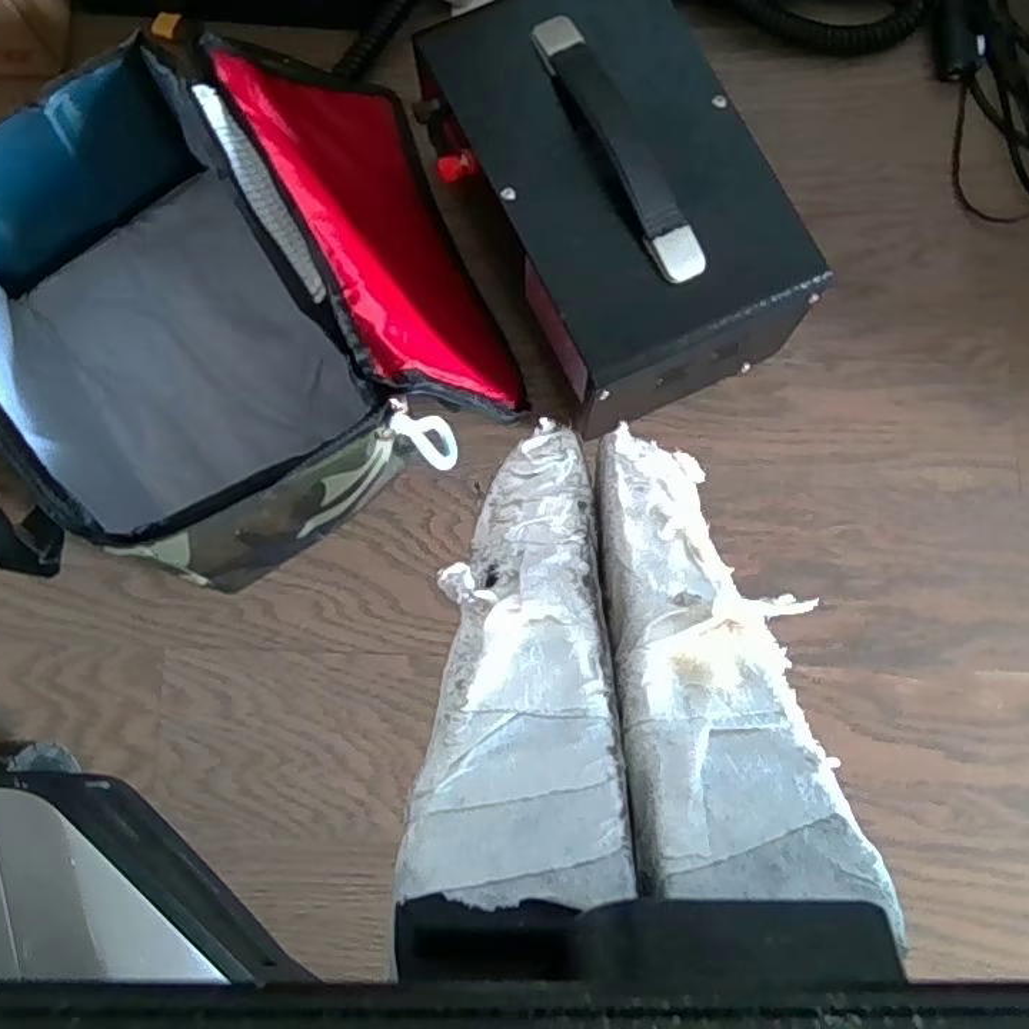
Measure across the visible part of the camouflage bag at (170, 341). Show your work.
Real size ≈ 33.2 cm
Edges: (34, 105), (294, 554)
Size in pixels = √((294 − 34)² + (554 − 105)²) = 519 px
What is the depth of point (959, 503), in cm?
67.6
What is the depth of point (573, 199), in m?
0.581
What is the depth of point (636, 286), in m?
0.566
